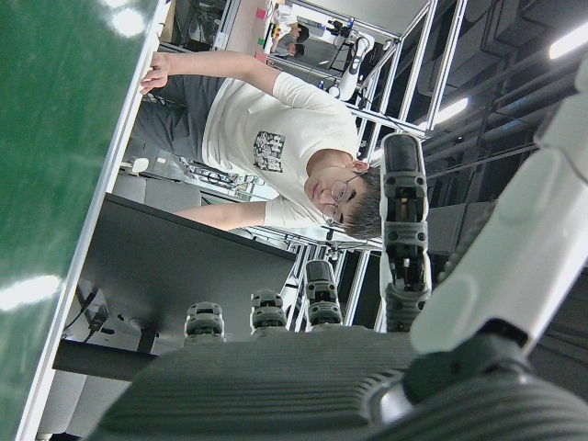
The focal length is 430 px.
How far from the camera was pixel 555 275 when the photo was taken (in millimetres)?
82

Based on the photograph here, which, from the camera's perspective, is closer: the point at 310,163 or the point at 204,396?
the point at 204,396

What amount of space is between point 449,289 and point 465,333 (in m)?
0.010

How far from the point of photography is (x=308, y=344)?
0.104 m

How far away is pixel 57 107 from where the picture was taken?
143mm

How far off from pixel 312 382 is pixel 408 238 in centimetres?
10.9

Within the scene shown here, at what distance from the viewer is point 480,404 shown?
73 mm

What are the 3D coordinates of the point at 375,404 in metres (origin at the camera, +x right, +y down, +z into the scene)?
(0.016, 0.036, 0.084)

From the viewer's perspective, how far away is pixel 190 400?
0.085 meters

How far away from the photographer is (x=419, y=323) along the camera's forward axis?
0.314 ft

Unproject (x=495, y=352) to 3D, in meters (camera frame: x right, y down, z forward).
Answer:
(0.036, 0.023, 0.076)

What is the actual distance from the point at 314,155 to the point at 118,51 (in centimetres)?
127.9

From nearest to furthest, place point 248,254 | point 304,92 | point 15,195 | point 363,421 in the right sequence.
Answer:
point 363,421, point 15,195, point 248,254, point 304,92

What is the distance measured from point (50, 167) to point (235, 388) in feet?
0.363

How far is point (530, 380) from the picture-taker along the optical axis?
2.93 inches

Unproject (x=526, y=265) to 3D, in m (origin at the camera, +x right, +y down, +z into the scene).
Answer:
(0.045, 0.008, 0.083)

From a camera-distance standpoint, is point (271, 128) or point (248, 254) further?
point (271, 128)

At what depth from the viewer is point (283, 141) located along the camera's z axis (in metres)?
1.517

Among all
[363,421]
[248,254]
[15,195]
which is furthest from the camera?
[248,254]

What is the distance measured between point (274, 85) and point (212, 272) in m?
1.047

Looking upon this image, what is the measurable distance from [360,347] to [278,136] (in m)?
1.463

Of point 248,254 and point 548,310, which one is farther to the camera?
point 248,254

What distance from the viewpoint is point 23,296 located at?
0.516ft
